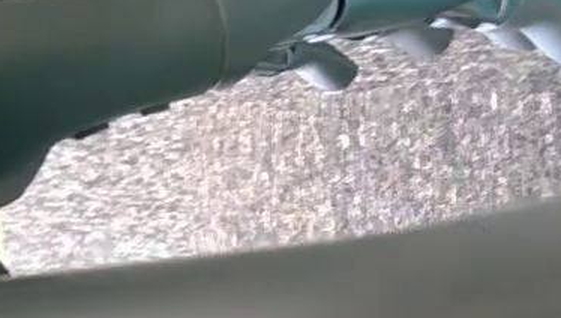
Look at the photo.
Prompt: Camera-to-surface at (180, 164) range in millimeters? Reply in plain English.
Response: 657 millimetres.

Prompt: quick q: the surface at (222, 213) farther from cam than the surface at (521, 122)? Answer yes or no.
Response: Yes

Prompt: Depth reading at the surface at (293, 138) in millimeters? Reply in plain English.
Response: Depth: 574 millimetres.

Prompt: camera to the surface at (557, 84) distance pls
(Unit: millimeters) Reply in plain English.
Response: I'd estimate 432 millimetres.

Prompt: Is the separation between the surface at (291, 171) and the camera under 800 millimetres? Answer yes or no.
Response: Yes

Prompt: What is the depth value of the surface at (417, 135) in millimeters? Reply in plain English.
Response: Maybe 501 millimetres.

